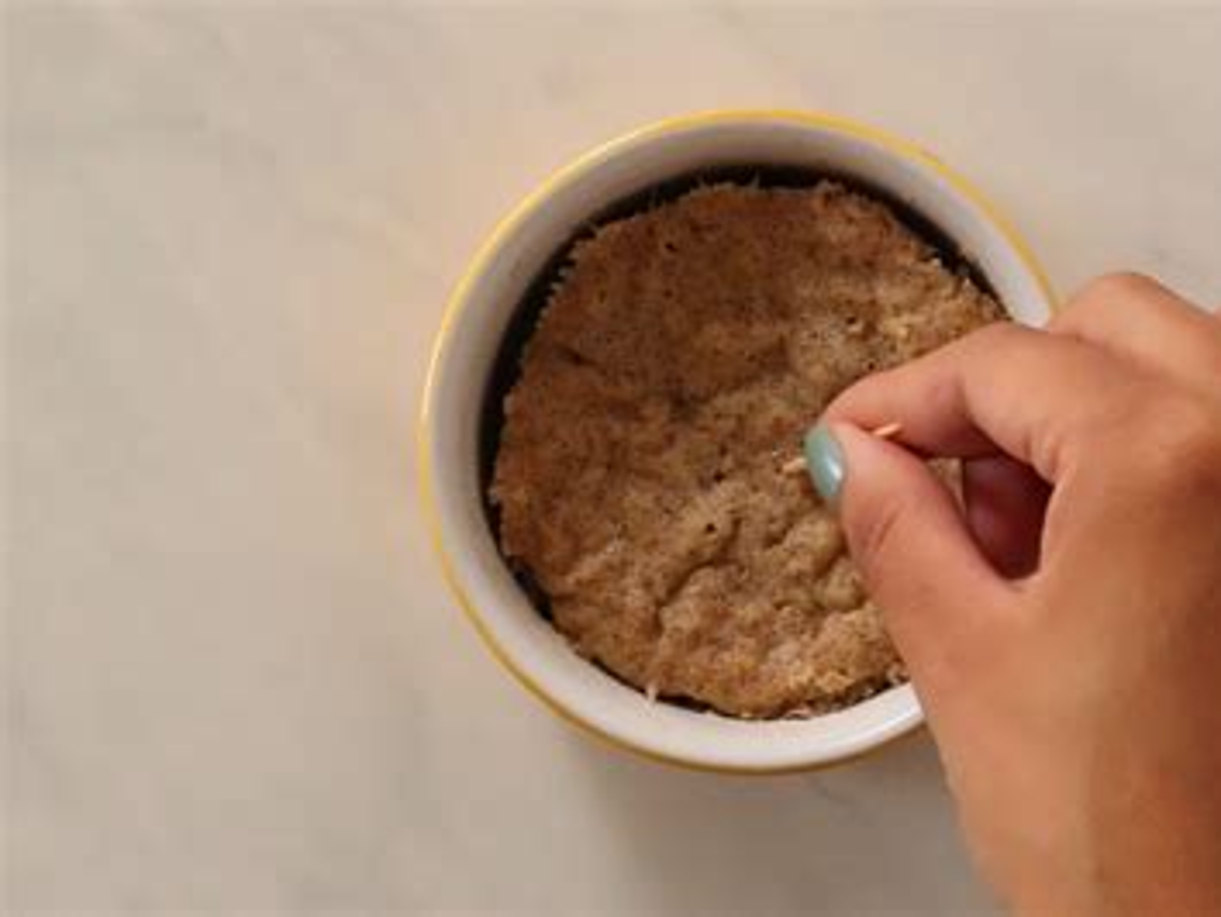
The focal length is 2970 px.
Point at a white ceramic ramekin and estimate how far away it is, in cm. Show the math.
Position in the image: (484, 346)
Endpoints: (560, 711), (774, 112)
Size in the image = √((774 - 560)² + (711 - 112)²) = 636 px
Real size ≈ 10.0 cm
Depth = focal length × real size / size in the image = 2970 × 10.0 / 636 = 46.7 cm
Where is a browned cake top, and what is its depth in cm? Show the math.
Position in the image: (712, 439)
Endpoints: (657, 694), (767, 191)
Size in the image = √((767 - 657)² + (694 - 191)²) = 515 px
Real size ≈ 8.3 cm
Depth = focal length × real size / size in the image = 2970 × 8.3 / 515 = 47.9 cm
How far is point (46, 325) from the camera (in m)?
0.504
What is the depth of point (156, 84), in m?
0.504
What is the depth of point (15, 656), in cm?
50.3
